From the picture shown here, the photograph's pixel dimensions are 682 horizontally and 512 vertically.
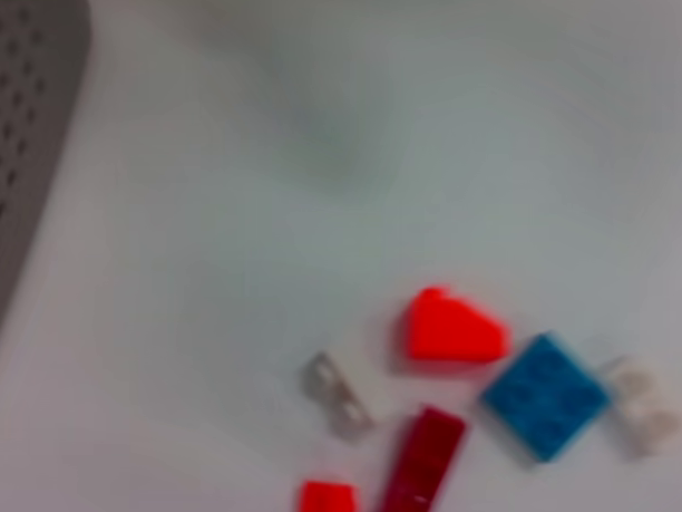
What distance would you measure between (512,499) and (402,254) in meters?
0.092

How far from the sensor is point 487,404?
9.14 inches

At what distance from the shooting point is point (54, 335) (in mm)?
234

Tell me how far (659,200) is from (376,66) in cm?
11.9

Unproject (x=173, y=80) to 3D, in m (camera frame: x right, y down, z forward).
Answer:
(-0.064, -0.066, 0.259)

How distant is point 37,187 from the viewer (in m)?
0.224

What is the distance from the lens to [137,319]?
0.237 metres

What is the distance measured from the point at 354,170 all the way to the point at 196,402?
102 mm

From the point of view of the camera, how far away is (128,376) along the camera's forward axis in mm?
232

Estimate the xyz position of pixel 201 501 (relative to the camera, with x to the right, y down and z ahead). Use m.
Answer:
(-0.046, 0.081, 0.223)

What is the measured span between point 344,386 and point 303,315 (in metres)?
0.031

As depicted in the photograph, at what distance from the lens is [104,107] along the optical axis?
255mm

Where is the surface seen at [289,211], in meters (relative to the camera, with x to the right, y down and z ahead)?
(-0.019, -0.016, 0.250)

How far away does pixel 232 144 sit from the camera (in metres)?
0.255

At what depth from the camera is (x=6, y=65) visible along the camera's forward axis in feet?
0.618

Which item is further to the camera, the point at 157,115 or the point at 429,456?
the point at 157,115

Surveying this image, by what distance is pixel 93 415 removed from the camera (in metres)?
0.228

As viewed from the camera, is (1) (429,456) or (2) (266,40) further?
(2) (266,40)

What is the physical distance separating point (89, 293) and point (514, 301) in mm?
151

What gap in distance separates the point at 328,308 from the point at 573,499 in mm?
106

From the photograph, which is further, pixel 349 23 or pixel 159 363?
pixel 349 23
